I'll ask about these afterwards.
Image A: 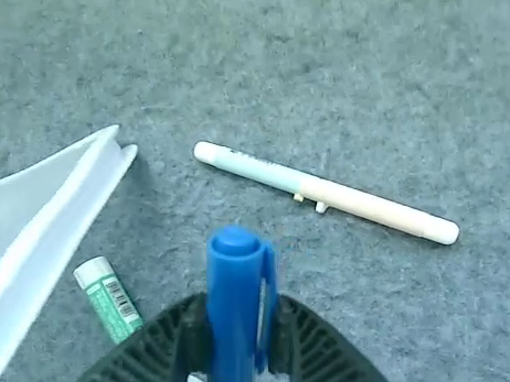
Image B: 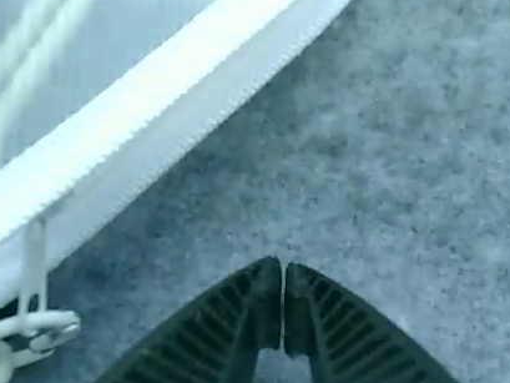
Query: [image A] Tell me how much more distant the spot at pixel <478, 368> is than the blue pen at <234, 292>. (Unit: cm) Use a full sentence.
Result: Measured from the camera, the spot at pixel <478, 368> sits behind the blue pen at <234, 292> by 11.8 cm.
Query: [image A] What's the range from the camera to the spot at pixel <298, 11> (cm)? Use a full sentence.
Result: The distance between the lens and the spot at pixel <298, 11> is 27.3 cm.
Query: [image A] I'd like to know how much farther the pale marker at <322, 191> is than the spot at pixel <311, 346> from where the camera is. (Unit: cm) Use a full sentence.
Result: Measured from the camera, the pale marker at <322, 191> sits behind the spot at pixel <311, 346> by 14.5 cm.
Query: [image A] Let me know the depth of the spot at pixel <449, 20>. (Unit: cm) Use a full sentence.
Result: The distance between the lens and the spot at pixel <449, 20> is 24.9 cm.
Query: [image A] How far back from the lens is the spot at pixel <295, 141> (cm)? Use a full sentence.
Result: From the lens, the spot at pixel <295, 141> is about 26.7 cm away.
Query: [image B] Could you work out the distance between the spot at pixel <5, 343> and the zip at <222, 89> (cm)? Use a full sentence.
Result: The 3D distance between the spot at pixel <5, 343> and the zip at <222, 89> comes to 7.0 cm.
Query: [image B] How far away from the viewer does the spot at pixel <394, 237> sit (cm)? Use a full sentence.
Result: The depth of the spot at pixel <394, 237> is 13.5 cm.
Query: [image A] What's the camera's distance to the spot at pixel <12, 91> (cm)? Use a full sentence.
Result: The range from the camera to the spot at pixel <12, 91> is 32.4 cm.
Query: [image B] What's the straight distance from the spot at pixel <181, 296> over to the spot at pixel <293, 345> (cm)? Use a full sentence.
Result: The spot at pixel <293, 345> lies at a distance from the spot at pixel <181, 296> of about 3.4 cm.
